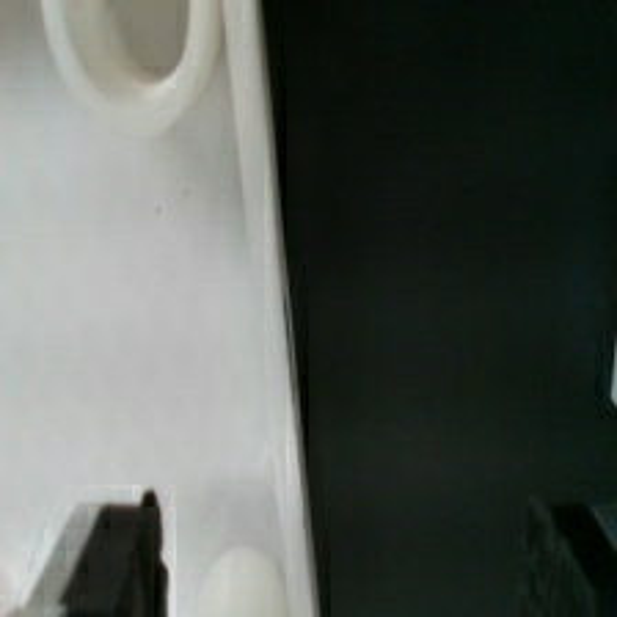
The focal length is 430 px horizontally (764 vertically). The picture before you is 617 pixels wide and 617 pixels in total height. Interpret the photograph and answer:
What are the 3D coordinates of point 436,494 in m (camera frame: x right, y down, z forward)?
(0.043, 0.037, 0.152)

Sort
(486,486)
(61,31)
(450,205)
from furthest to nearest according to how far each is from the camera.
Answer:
(486,486) > (450,205) > (61,31)

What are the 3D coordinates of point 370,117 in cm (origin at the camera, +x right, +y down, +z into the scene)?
(1.6, -3.0, 12.4)

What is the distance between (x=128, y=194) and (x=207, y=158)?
23 mm

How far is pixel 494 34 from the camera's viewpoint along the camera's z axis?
122 millimetres

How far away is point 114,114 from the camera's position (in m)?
0.117

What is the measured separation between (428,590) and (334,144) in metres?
0.098

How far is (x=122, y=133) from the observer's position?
118 millimetres

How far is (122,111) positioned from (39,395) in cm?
5.7

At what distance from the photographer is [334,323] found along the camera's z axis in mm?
136

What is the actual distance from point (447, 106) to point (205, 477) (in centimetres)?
9.8

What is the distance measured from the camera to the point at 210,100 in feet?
0.388

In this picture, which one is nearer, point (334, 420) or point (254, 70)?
point (254, 70)

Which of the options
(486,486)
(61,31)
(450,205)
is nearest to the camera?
(61,31)

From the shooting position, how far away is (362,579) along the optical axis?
0.157 m

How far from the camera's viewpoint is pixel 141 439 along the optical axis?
137mm

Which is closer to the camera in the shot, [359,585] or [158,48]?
[158,48]

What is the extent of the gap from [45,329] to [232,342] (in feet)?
0.178

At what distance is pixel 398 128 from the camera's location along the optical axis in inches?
4.95

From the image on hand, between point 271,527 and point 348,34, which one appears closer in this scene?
point 348,34

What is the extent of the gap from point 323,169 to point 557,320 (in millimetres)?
81

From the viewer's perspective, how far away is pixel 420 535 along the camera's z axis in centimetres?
15.5

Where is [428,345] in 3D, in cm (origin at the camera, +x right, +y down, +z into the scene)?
(3.7, 0.8, 14.0)
